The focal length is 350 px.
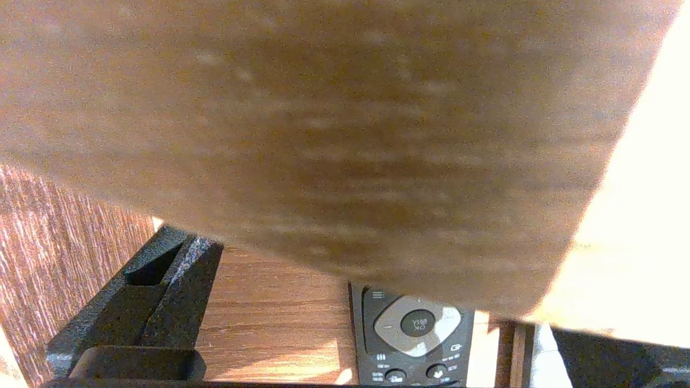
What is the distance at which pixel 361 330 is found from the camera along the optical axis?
5.81 inches

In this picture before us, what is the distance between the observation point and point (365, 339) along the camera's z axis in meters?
0.149

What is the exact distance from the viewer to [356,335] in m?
0.151

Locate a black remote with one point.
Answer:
(415,334)

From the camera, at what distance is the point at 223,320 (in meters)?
0.167
